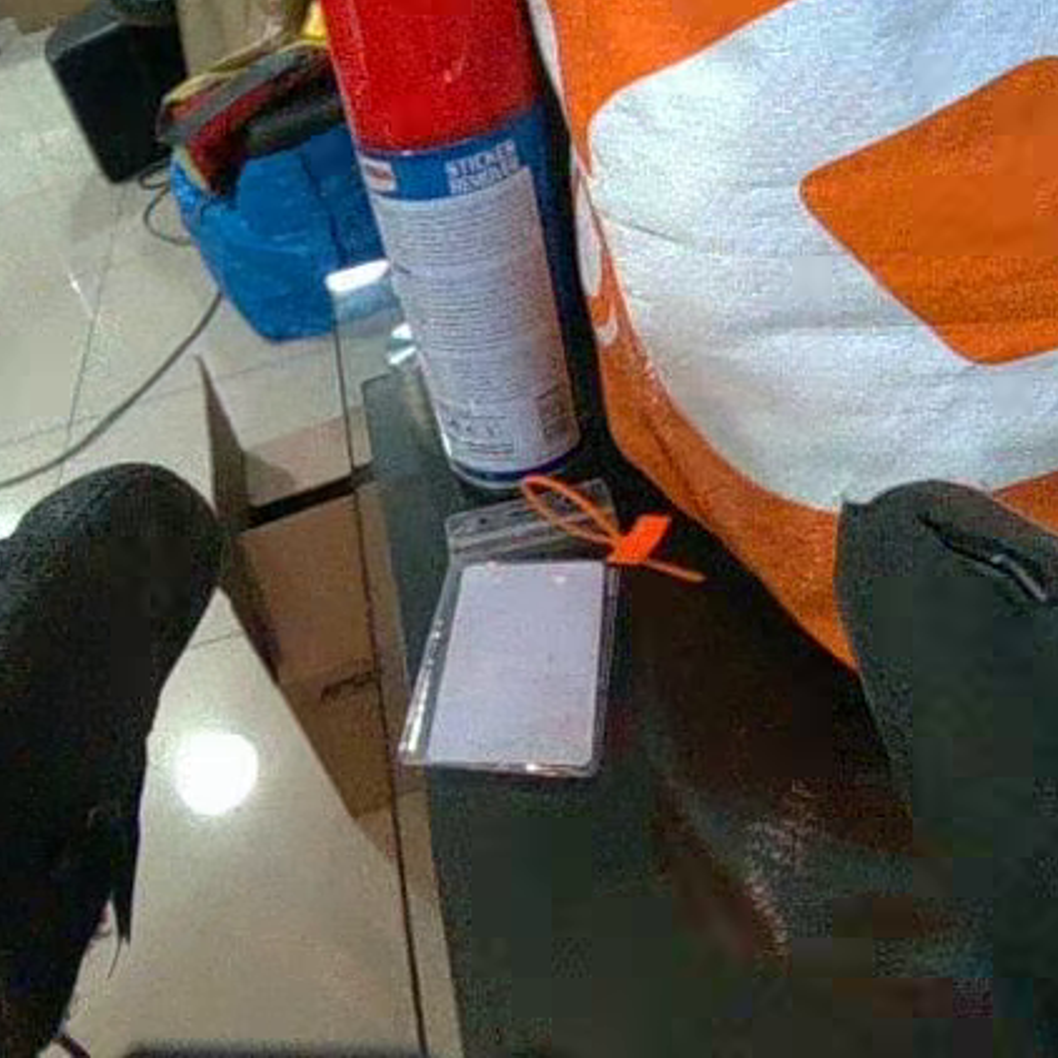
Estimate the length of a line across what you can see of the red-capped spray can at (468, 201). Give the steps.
True size ≈ 6.0 cm
Endpoints: (379, 224), (552, 181)
Size in pixels = √((552 - 379)² + (224 - 181)²) = 178 px
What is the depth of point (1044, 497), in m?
0.24
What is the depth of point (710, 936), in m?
0.28
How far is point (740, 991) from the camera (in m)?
0.27
